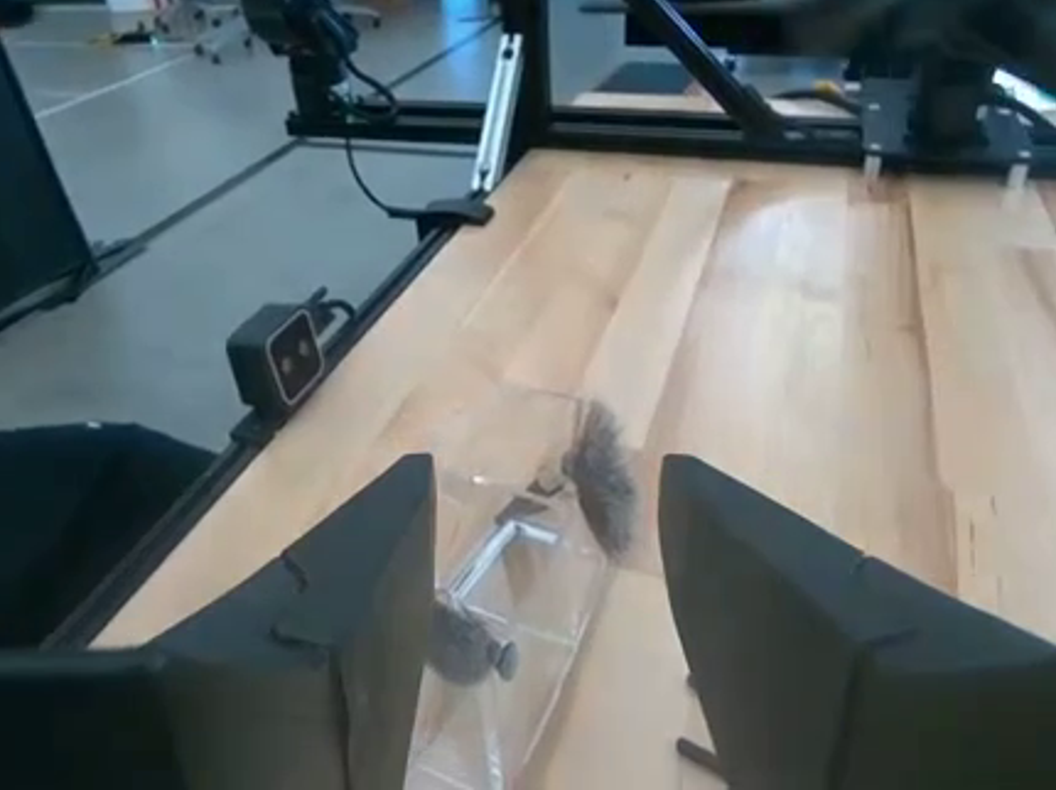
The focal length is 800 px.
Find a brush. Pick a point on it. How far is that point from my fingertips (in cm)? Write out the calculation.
Where the fingertips would meet: pixel (557, 489), depth ≈ 10.9 cm
Brush: pixel (467, 653), depth ≈ 19.8 cm
Ahead = object depth − fingertip depth = 19.8 − 10.9 = 8.9 cm
Right of the fingertips ≈ -1.3 cm
Down from the fingertips ≈ 5.6 cm
Straight-line distance = √(ahead² + right² + down²) = √(8.9² + (-1.3)² + 5.6²) = 10.6 cm
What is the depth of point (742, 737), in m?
0.082
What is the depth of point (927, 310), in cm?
49.2
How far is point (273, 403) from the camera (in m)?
0.439
